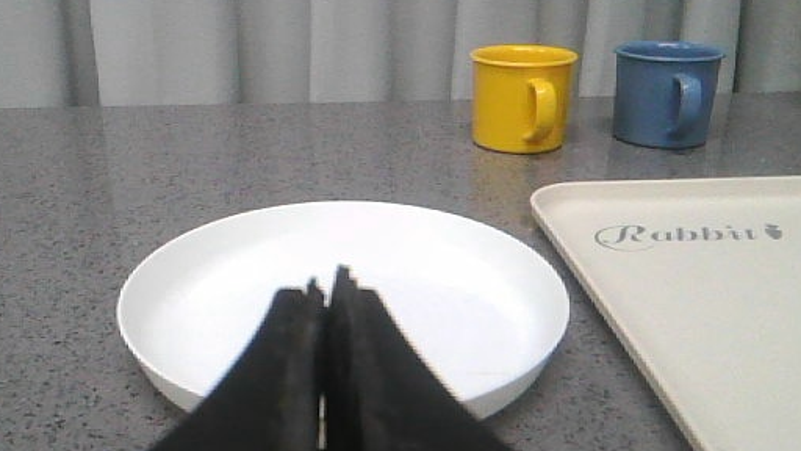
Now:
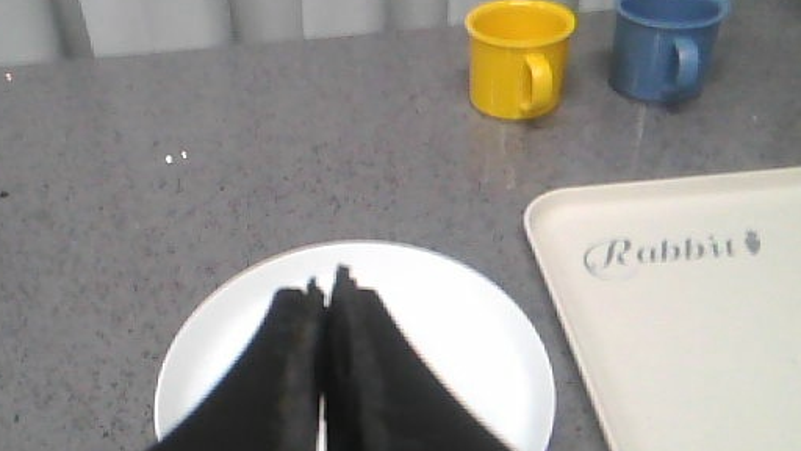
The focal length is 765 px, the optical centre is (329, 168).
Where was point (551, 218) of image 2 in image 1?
[561, 207]
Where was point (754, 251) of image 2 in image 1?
[776, 238]
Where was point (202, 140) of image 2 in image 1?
[199, 157]
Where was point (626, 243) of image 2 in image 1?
[639, 228]
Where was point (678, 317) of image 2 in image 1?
[701, 276]
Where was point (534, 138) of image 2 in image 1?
[538, 165]
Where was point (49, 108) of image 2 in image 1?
[48, 134]
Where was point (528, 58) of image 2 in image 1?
[531, 81]
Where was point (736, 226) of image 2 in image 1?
[756, 220]
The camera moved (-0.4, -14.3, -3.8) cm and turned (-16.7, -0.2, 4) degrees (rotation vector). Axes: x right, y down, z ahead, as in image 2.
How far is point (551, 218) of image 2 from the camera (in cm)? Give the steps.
Match in image 1: (561, 207)
Lens distortion: small
Corrected for the turn = (561, 207) rotated by (16.7, 0.2, -4) degrees = (566, -37)
Parallax in y = -37 - 218 = -255 px
Pixels from centre = -37 - 168 = -205 px
Depth = (focal length * move down - pixels from centre * move ahead) / parallax = (765 * (-14.3) - (-205) * (-3.8)) / (-255) = (-10939.5 - 779) / (-255) = -11718.5 / (-255) = 46.0 cm
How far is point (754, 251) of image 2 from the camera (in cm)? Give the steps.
Match in image 1: (776, 238)
Lens distortion: small
Corrected for the turn = (776, 238) rotated by (16.7, 0.2, -4) degrees = (786, -20)
Parallax in y = -20 - 251 = -271 px
Pixels from centre = -20 - 168 = -188 px
Depth = (focal length * move down - pixels from centre * move ahead) / parallax = (765 * (-14.3) - (-188) * (-3.8)) / (-271) = (-10939.5 - 714.4) / (-271) = -11653.9 / (-271) = 43.0 cm
